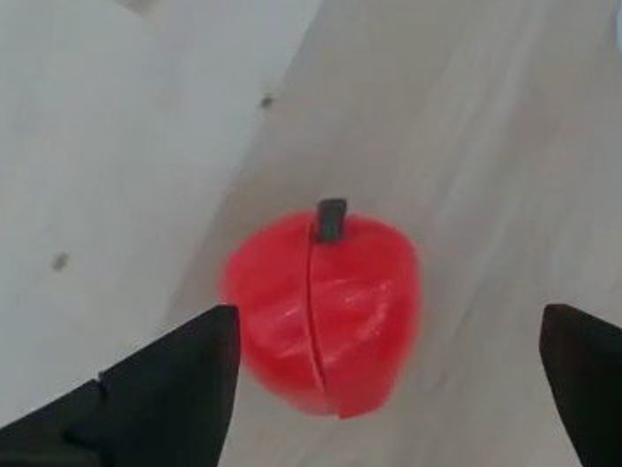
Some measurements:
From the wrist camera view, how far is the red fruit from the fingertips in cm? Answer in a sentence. The Euclidean distance from the gripper fingertips to the red fruit is 4 cm.
